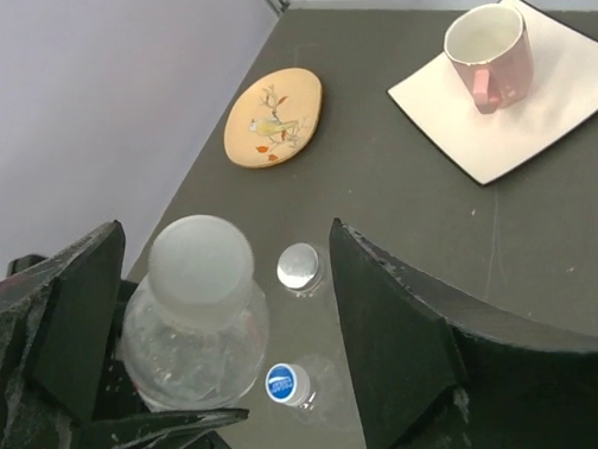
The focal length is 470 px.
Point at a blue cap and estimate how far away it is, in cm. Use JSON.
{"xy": [282, 383], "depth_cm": 36.9}
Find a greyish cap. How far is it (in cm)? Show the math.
Position in the image: (298, 266)
Edges: (298, 242), (298, 289)
Size in pixels = 289 - 242 = 47 px
Actual size: about 5.1 cm
Distance from the camera = focal length * actual size / size in pixels = 470 * 5.1 / 47 = 51.0 cm
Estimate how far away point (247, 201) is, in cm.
78.0
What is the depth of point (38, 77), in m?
0.735
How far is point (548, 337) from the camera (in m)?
0.064
